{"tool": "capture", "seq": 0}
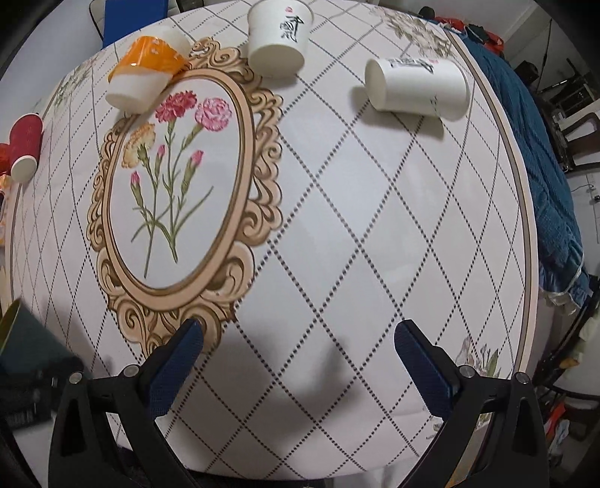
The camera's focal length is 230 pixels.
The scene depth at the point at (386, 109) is 16.5 centimetres.
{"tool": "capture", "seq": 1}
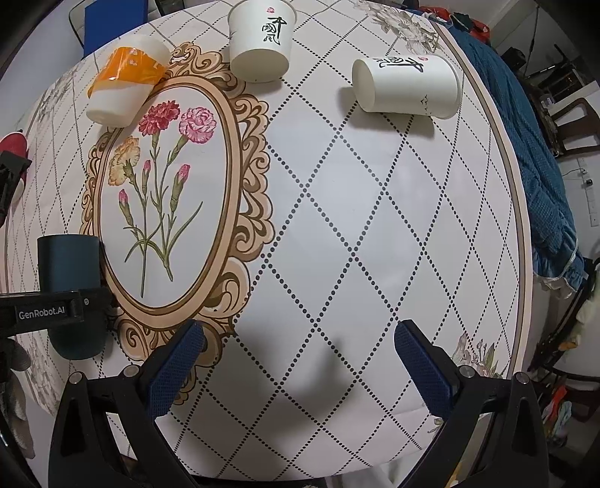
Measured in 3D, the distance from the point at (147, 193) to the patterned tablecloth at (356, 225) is 18.2 centimetres.
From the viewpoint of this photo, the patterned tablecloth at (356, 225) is 17.7 centimetres away.
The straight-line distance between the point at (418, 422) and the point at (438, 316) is 12.6 centimetres.
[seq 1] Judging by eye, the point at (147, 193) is 16.6 centimetres from the camera.
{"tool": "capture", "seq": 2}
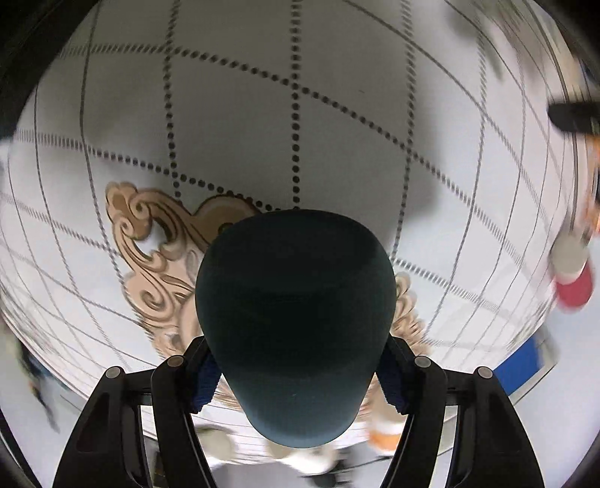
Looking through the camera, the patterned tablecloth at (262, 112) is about 8.7 centimetres away.
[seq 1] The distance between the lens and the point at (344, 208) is 17.6 centimetres.
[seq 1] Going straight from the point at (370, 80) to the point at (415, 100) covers 4.2 centimetres.
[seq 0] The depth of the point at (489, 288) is 17.7 centimetres.
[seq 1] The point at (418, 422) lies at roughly 17.5 centimetres from the camera.
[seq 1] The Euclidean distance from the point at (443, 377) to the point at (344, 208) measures 14.1 centimetres.
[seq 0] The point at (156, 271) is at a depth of 16.8 centimetres.
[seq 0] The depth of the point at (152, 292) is 16.7 centimetres.
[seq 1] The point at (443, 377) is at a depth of 6.1 centimetres.
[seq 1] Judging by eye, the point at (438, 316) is 17.9 centimetres from the camera.
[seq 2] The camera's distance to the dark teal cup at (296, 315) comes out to 6.3 centimetres.
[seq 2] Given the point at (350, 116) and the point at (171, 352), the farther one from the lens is the point at (171, 352).
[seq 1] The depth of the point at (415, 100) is 14.3 centimetres.
